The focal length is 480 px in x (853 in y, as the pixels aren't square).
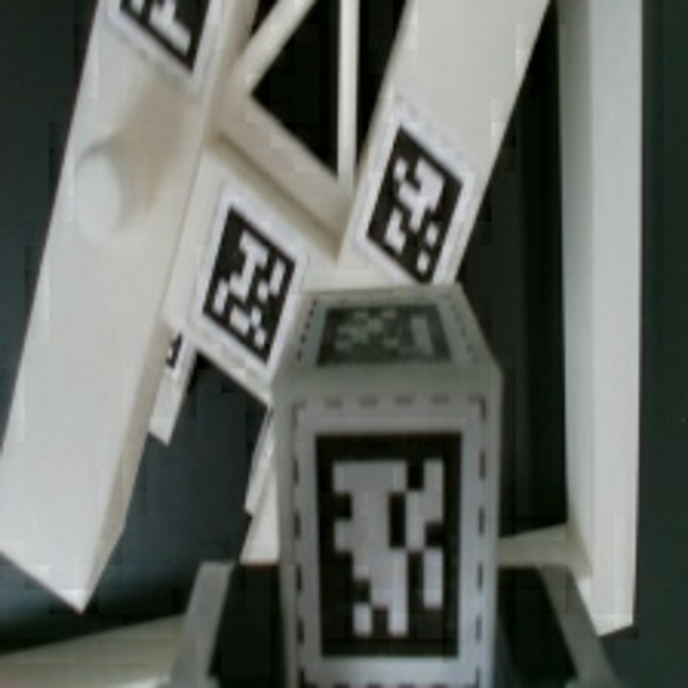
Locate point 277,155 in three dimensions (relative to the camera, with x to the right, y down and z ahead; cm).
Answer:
(-2.0, -2.9, 13.8)

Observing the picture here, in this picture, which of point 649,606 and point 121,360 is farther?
point 649,606

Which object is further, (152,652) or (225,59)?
(152,652)

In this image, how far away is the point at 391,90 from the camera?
12.7cm

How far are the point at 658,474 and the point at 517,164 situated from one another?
12.4cm

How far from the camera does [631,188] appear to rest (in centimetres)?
20.2

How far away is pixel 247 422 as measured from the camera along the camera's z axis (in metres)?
0.247

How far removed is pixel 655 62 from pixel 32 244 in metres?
0.295

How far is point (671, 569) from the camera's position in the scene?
26.5 cm

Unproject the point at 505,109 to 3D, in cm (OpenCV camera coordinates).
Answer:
(4.1, -3.4, 12.9)

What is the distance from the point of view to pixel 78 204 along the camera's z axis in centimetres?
11.4

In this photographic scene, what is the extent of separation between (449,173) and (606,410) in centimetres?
13.1

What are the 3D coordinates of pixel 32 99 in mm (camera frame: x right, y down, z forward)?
(-144, -61, 221)

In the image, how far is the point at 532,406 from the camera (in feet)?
0.815

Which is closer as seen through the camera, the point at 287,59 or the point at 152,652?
the point at 287,59

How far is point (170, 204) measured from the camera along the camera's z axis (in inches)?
5.08

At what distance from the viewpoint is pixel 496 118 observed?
129 millimetres

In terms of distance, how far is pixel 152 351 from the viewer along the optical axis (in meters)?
0.139

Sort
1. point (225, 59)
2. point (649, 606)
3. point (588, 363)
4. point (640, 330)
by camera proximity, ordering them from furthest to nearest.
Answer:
point (649, 606)
point (640, 330)
point (588, 363)
point (225, 59)

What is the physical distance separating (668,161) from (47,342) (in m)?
0.256

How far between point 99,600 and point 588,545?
251mm

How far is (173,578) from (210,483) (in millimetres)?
37

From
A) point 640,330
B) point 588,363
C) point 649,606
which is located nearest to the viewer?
point 588,363
